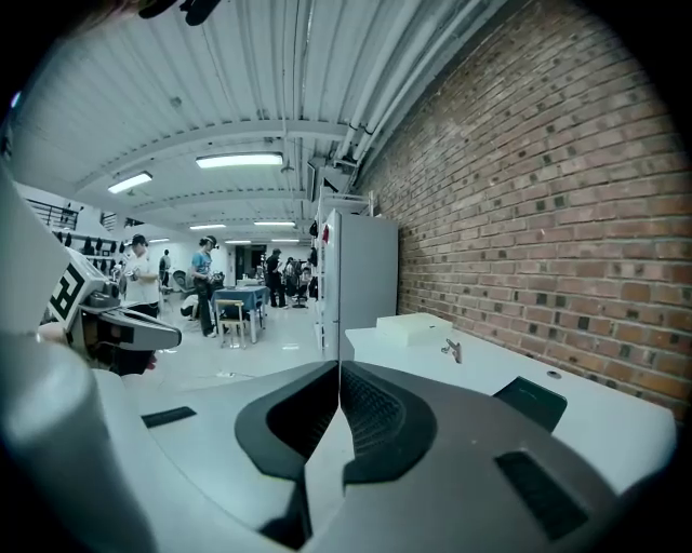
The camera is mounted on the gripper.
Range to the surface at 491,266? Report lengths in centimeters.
Roughly 60.7 cm
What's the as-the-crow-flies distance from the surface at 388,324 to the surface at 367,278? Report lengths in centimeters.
Roughly 53.1 cm
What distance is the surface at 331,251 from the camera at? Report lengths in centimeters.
Roughly 128.6 cm
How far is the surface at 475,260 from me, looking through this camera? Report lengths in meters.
Roughly 0.696 m
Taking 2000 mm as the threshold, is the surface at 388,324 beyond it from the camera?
Nope
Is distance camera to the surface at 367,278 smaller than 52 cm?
Nope
